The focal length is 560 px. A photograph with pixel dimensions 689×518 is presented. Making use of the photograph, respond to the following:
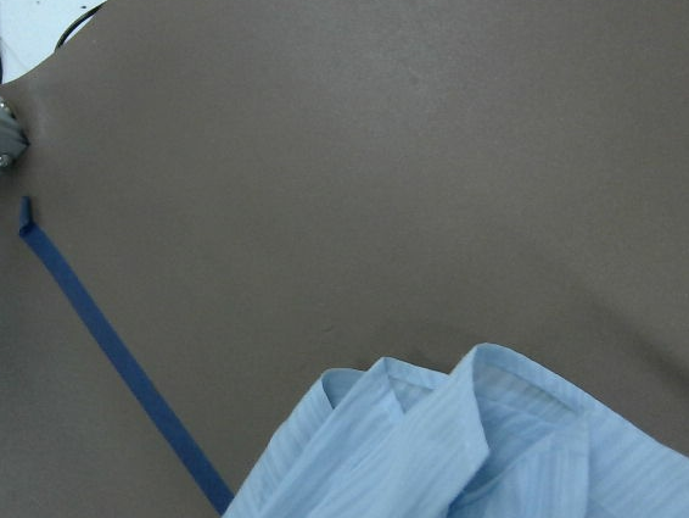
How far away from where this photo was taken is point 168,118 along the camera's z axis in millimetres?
257

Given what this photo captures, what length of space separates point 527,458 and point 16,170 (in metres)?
0.263

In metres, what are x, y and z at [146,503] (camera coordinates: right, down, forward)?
(-0.084, 0.104, 0.238)

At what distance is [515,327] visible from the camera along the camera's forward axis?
0.208 m

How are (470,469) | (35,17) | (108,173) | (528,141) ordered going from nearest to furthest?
(470,469), (528,141), (108,173), (35,17)

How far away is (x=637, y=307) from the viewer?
198 millimetres

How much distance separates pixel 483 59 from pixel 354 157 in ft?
0.209

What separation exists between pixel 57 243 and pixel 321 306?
0.441ft

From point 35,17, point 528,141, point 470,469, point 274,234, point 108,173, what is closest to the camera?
point 470,469

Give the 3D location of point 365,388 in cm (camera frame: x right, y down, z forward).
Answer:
(0.8, 4.9, 21.4)

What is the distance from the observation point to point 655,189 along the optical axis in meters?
0.201

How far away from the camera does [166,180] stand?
0.253 meters

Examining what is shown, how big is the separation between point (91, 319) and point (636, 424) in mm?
225

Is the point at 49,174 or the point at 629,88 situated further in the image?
the point at 49,174

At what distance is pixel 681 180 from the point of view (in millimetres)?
199

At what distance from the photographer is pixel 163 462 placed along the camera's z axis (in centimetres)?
23.8

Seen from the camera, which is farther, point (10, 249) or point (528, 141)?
point (10, 249)

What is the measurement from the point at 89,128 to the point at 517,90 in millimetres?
195

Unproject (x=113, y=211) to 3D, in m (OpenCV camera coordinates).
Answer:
(-0.107, -0.022, 0.258)

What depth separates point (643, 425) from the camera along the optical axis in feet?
0.634

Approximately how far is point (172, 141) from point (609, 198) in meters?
0.184

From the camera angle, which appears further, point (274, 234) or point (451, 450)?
point (274, 234)

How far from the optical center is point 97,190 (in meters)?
0.262
